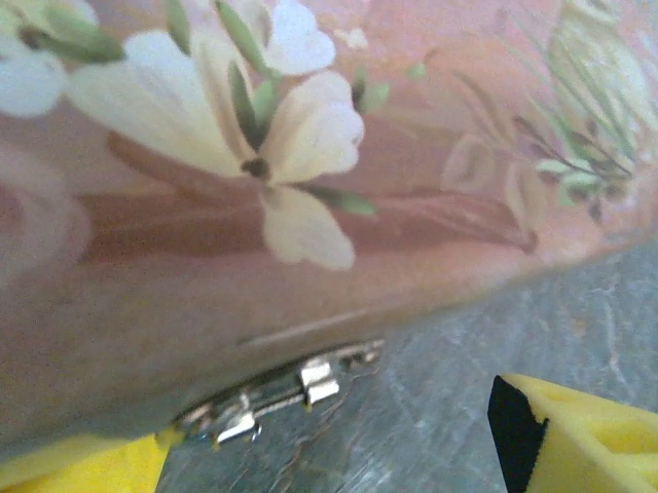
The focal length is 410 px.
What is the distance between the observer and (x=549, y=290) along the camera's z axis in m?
0.19

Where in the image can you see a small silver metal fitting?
(298, 385)

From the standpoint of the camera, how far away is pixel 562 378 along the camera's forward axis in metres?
0.17

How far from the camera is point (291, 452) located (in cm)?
11.1

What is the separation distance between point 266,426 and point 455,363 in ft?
0.24

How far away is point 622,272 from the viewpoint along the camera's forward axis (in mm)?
223

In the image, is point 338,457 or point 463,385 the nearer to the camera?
point 338,457

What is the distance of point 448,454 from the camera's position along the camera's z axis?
133 millimetres

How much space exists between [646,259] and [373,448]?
0.726ft

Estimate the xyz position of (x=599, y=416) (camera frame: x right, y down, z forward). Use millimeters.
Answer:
(48, 29, 69)

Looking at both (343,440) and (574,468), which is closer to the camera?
(574,468)

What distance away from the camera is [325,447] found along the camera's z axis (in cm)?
11.5

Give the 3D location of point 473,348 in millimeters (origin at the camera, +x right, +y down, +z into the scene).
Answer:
(57, 39, 154)

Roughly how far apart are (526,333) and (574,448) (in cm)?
11.5

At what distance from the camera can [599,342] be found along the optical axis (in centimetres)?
19.2

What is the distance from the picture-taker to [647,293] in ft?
0.75

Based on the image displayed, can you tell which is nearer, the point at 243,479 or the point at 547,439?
the point at 547,439

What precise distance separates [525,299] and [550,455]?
0.389 feet
